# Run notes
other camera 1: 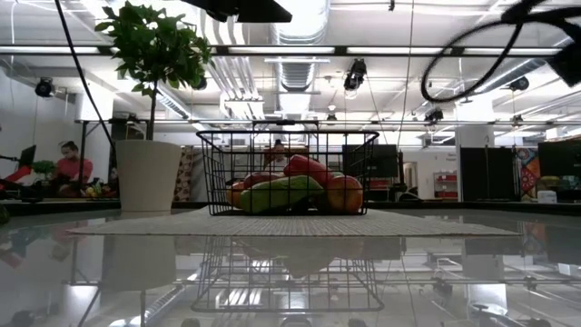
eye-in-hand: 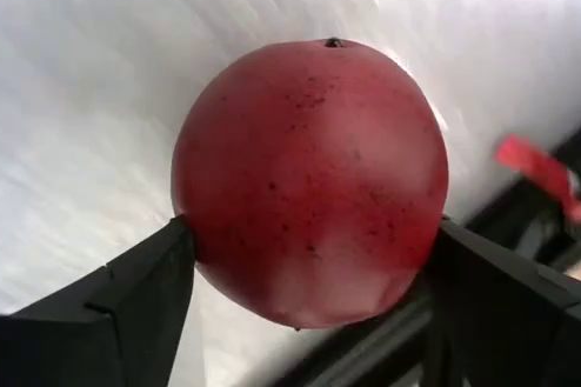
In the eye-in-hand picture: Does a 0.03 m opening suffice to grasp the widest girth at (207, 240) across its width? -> no
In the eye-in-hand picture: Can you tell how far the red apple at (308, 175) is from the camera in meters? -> It's about 0.082 m away.
